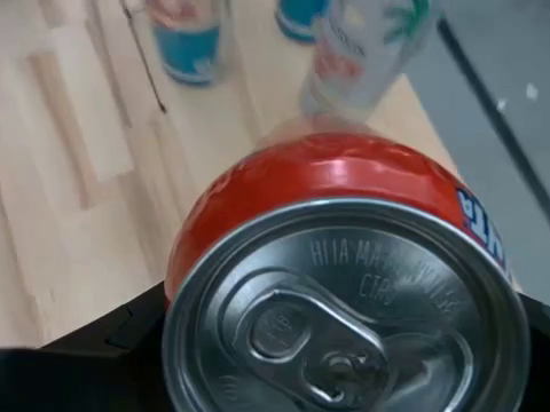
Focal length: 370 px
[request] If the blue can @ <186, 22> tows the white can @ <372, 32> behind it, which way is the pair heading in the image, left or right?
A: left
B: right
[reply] A
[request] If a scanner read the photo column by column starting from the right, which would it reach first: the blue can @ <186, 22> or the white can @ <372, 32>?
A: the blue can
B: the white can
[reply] B
